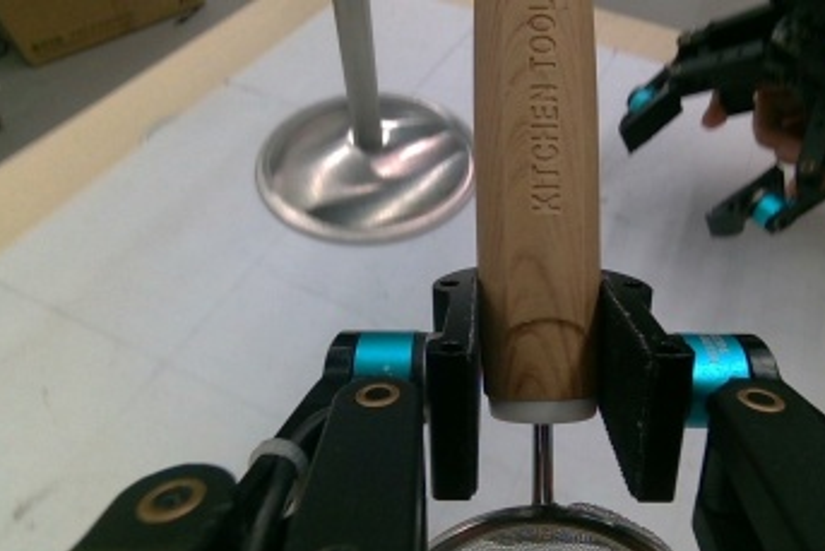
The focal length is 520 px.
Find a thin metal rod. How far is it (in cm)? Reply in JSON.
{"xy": [352, 30], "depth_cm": 27.7}
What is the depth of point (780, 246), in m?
0.34
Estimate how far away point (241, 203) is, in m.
0.32
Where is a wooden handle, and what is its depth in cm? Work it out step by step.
Position in the image: (537, 126)
Edge pixels: (478, 212), (598, 210)
Size in the image = √((598 − 478)² + (212 − 210)²) = 120 px
Actual size ≈ 2.1 cm
Distance = focal length × actual size / size in the image = 520 × 2.1 / 120 = 9.1 cm
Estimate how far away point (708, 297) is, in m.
0.31
